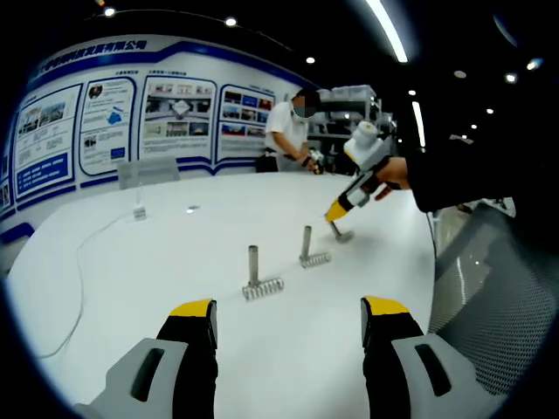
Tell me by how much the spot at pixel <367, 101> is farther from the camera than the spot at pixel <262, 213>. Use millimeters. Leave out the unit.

1352

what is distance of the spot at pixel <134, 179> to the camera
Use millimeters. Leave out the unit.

779

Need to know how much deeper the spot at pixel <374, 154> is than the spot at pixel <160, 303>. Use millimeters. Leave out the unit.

109

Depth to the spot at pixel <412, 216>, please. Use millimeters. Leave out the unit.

591

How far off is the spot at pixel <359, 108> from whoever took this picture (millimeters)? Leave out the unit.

2253

